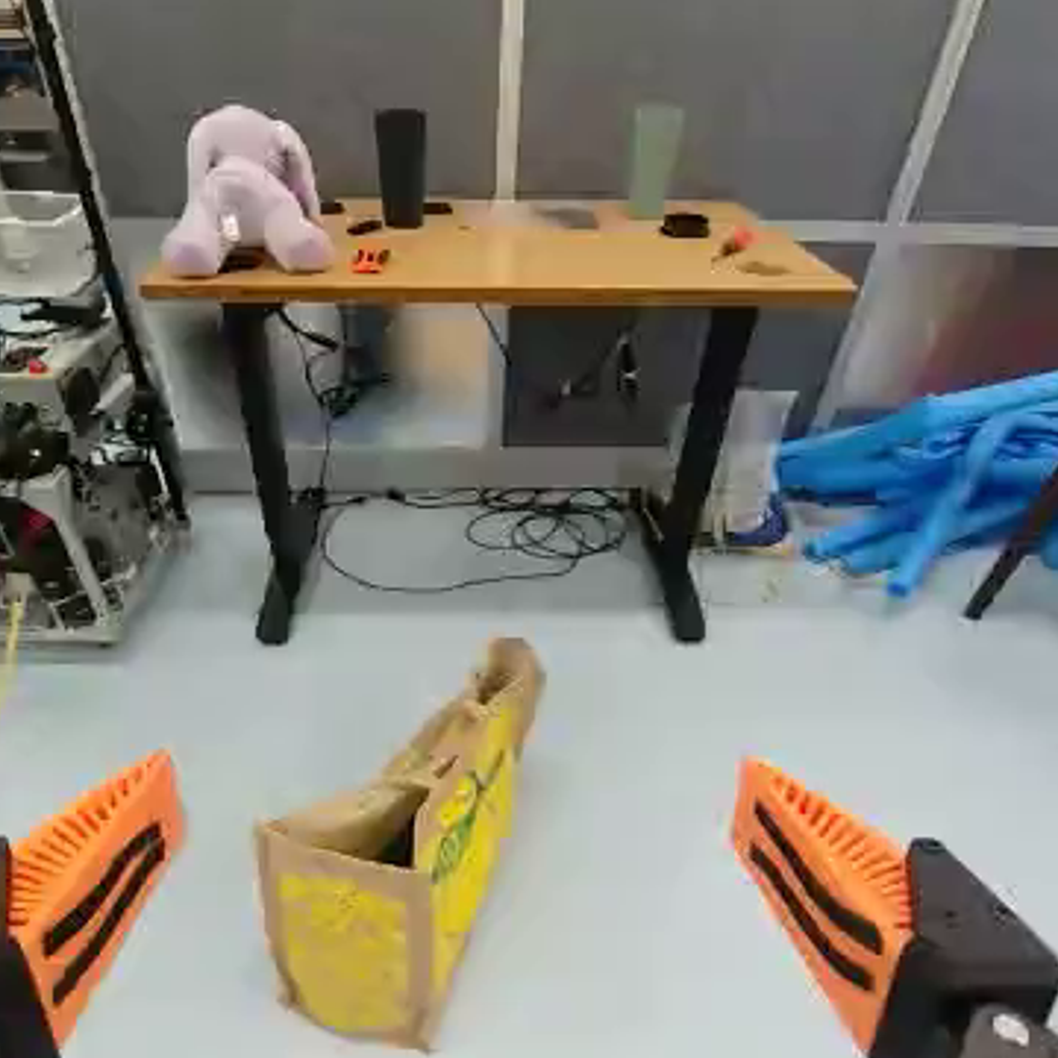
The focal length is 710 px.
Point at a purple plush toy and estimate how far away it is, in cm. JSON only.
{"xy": [245, 189], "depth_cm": 98.2}
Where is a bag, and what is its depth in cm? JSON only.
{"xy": [395, 894], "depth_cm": 73.6}
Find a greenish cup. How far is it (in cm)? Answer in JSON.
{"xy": [653, 160], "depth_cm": 130.8}
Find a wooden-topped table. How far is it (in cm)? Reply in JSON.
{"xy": [518, 265], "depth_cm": 108.5}
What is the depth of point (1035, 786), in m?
1.203
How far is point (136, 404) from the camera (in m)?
1.434
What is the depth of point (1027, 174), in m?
1.466
